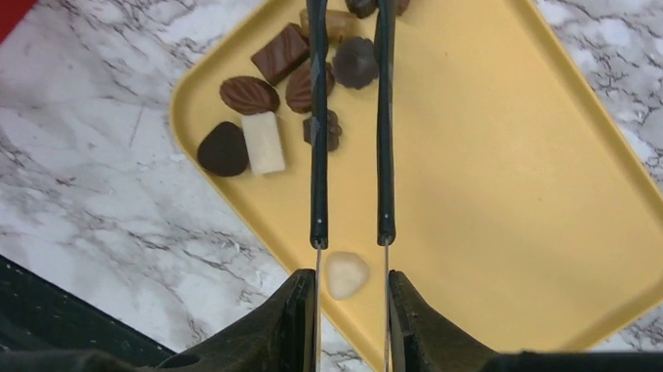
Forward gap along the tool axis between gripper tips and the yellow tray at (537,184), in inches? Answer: 4.6 in
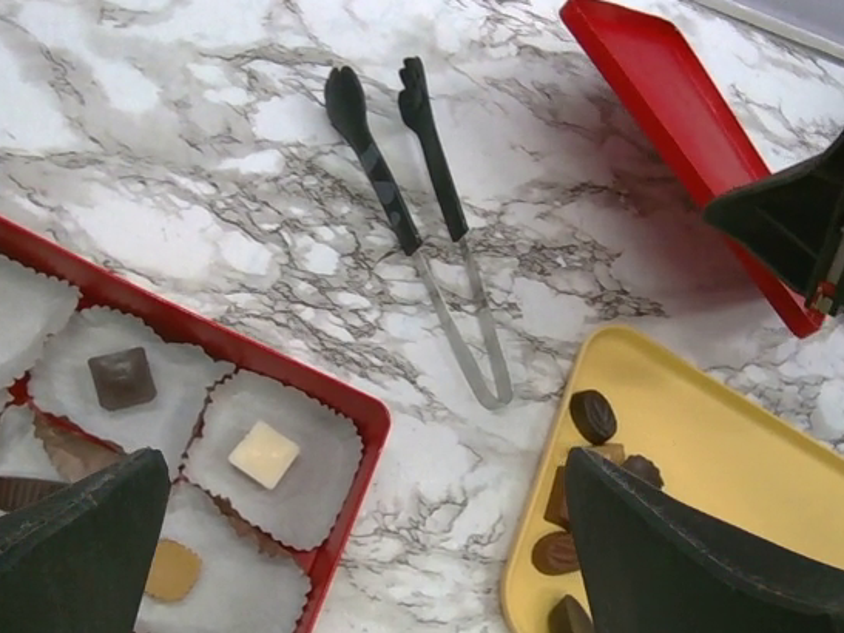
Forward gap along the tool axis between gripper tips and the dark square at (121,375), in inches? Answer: 5.1 in
